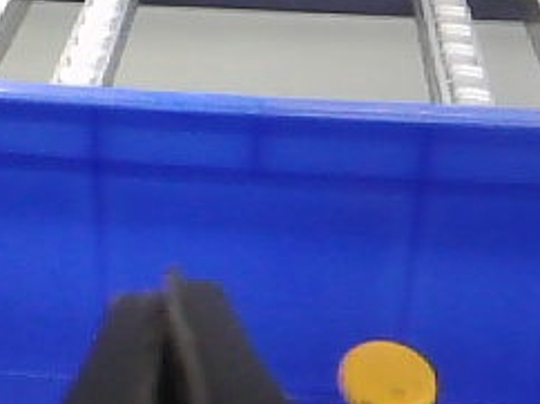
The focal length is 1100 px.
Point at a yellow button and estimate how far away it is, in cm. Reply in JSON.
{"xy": [387, 380], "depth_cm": 43.3}
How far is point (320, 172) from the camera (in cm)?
46.7
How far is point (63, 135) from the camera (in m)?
0.474
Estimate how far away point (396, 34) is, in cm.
105.4
